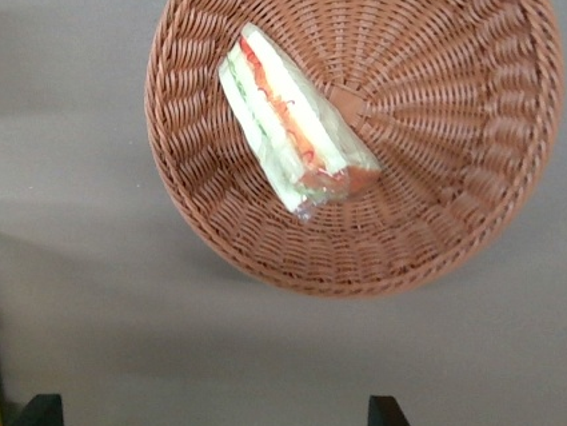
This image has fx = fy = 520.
Need depth of point 423,249 from the camera. Reply in plain English.
Answer: Point 423,249 appears at a camera distance of 417 mm.
From this vantage point, how far off is point 176,346? Reply in plain English.
Answer: The distance between the lens and point 176,346 is 510 mm.
Please determine whether point 523,162 is closer to the camera than point 212,314.
Answer: yes
So is point 36,347 further from the camera than 1000 mm, would you say?
Answer: no
Based on this photo, what's the distance between point 423,249 and point 176,346? Reply in plain English.
Answer: Between point 423,249 and point 176,346, the distance is 260 mm.
Check which of point 76,28 and point 207,307 is farther from the camera. Reply in plain English.
Answer: Of point 76,28 and point 207,307, the one with the larger depth is point 207,307.
